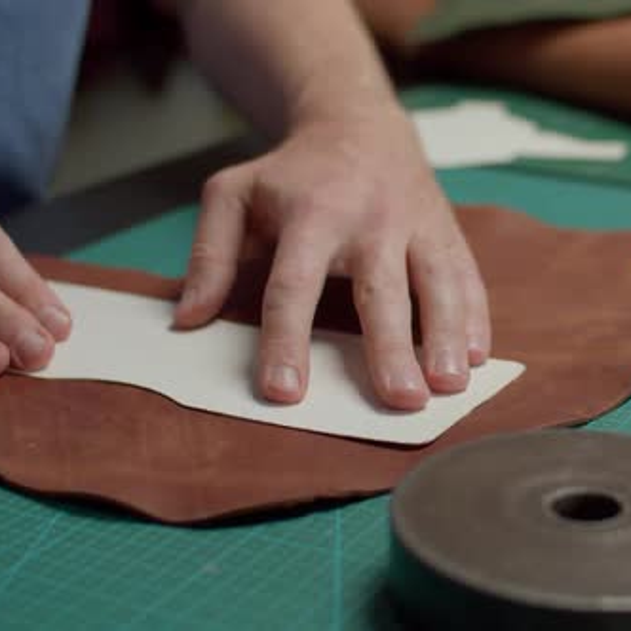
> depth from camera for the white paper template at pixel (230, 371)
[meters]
about 0.713 meters
